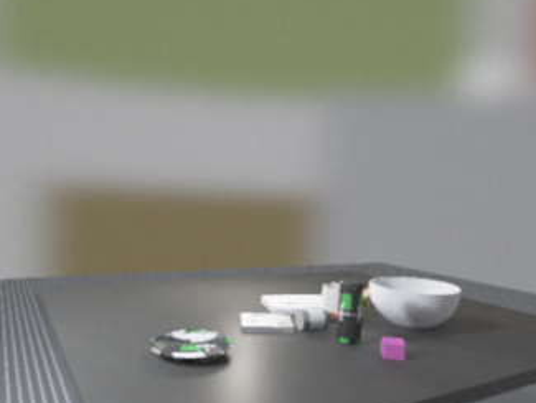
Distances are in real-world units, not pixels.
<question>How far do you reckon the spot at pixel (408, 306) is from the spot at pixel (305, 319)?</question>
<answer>About 25.1 cm</answer>
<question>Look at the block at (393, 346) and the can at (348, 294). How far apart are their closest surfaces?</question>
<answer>About 5.4 cm</answer>
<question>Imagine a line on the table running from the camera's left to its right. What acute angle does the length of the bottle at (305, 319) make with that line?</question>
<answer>About 22°</answer>
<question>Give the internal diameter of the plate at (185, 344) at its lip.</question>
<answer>About 15.3 cm</answer>
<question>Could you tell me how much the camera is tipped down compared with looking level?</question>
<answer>About 0°</answer>
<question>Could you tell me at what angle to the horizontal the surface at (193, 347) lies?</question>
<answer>About 3°</answer>
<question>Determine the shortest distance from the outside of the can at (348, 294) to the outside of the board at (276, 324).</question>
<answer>About 10.3 cm</answer>
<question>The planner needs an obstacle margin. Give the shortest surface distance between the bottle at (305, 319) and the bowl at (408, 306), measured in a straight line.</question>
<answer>About 12.4 cm</answer>
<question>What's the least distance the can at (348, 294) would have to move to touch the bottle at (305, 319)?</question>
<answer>About 6.1 cm</answer>
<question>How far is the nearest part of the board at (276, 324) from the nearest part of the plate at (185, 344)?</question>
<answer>About 10.0 cm</answer>
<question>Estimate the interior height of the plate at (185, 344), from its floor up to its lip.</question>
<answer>About 1.5 cm</answer>
